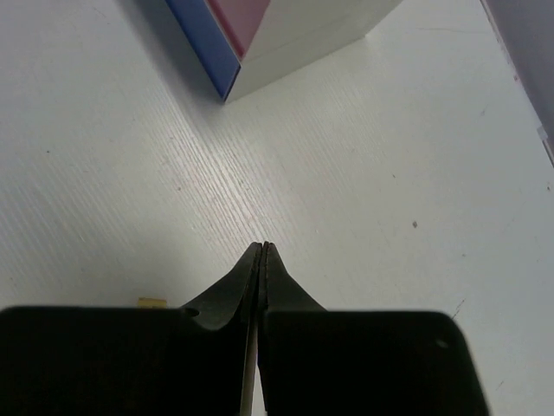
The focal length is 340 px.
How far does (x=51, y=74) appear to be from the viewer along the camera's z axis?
0.850 feet

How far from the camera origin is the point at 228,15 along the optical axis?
0.20 meters

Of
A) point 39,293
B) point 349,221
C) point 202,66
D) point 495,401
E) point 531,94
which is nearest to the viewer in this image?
point 39,293

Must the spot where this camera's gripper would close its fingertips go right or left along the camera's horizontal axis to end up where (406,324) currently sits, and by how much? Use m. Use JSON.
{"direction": "right", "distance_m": 0.019}

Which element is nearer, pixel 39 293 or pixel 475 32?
pixel 39 293

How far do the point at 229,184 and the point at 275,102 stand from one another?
8.8cm

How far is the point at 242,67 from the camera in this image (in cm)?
22.6

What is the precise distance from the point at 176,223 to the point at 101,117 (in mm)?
103

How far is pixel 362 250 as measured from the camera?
33.5 centimetres

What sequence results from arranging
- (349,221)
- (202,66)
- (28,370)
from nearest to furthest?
(28,370)
(202,66)
(349,221)

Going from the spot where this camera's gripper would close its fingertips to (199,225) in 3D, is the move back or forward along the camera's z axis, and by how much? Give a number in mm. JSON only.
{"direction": "forward", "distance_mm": 139}

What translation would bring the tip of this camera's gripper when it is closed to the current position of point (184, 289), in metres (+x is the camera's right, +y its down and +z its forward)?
(-0.071, 0.047, 0.134)

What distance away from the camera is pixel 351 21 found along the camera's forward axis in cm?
26.1

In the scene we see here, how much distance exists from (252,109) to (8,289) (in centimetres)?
23.8

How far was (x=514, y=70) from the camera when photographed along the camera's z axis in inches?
16.02

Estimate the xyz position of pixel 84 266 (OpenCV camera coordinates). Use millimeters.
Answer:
(-150, 41, 261)

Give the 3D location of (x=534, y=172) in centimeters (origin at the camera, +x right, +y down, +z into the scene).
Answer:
(31.6, -4.9, 41.1)

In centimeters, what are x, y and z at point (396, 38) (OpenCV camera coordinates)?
(12.6, -18.5, 35.6)

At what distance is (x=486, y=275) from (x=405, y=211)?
13.0 cm

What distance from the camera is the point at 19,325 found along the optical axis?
0.03m

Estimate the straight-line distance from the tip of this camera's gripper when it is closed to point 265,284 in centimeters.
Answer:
5.3

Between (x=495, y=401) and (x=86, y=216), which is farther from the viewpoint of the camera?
(x=495, y=401)

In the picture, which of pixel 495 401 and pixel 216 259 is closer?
pixel 216 259

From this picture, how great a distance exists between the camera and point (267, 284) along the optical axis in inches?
3.77

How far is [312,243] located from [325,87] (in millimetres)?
152

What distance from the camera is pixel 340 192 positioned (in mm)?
330

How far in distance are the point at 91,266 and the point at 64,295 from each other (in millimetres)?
28
